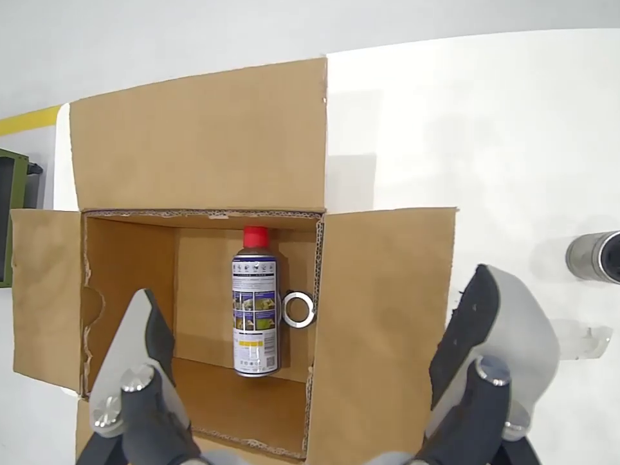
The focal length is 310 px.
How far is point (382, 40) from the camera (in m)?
1.029
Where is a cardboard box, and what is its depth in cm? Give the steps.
Position in the image: (185, 161)
Endpoints: (211, 441), (250, 68)
Apparent span = sqrt((250 - 211)^2 + (441 - 68)^2) = 375 px
Actual span: about 35.4 cm
Distance from the camera = focal length * actual span / apparent span = 310 * 35.4 / 375 = 29.3 cm
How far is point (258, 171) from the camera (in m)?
0.271
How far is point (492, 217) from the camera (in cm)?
35.9
